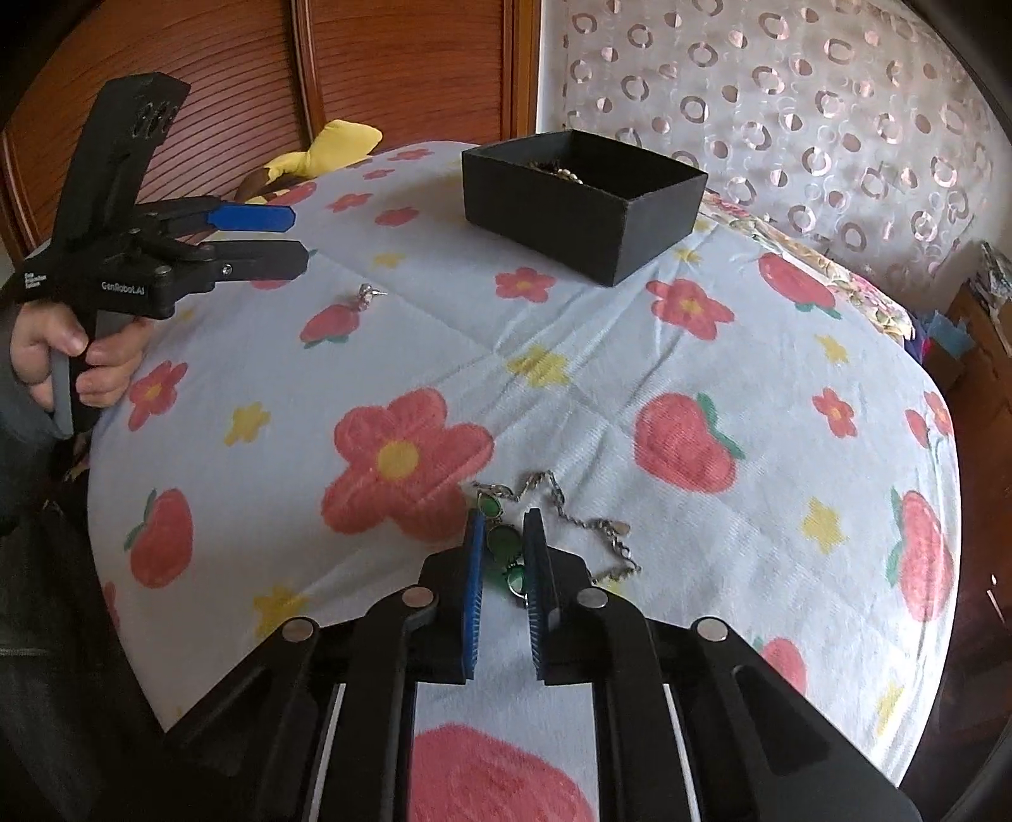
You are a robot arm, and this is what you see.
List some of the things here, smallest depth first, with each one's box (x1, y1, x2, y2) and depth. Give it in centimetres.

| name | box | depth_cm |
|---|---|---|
| gold jewelry | [472, 470, 642, 584] | 12.7 |
| black box | [462, 130, 707, 286] | 17.2 |
| yellow plush toy | [264, 120, 382, 183] | 52.8 |

